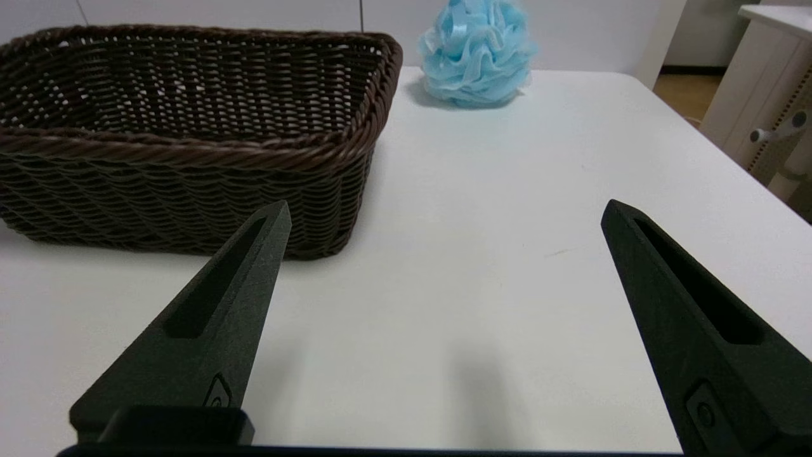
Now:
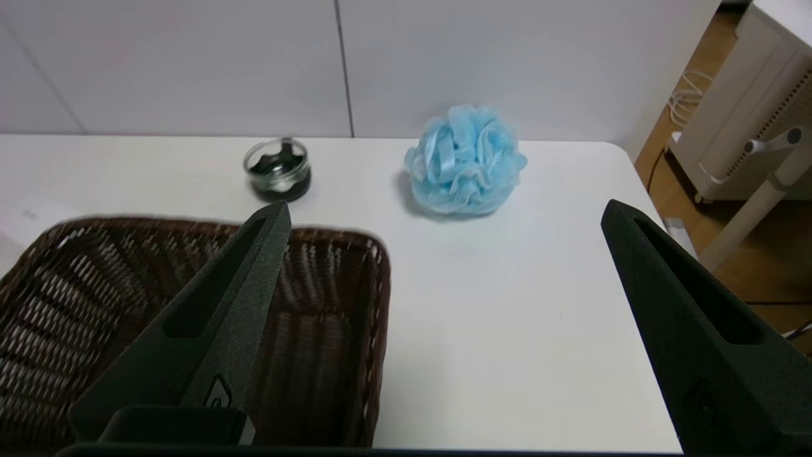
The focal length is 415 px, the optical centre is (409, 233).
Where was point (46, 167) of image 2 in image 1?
hidden
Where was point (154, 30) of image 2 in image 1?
out of view
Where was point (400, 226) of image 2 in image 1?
[409, 115]
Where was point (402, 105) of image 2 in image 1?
[414, 23]
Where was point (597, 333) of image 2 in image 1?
[626, 180]
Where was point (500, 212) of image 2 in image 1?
[512, 107]
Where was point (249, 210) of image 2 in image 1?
hidden
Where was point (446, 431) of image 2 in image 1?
[459, 239]
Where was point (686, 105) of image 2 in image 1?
hidden
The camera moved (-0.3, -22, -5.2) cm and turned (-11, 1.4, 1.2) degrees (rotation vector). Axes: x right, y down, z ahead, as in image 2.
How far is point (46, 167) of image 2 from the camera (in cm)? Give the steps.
In image 1: hidden, so can't triangulate
Estimated depth ≈ 54.7 cm
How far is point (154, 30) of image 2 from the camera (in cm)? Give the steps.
In image 1: out of view, so can't triangulate
Estimated depth ≈ 48.3 cm
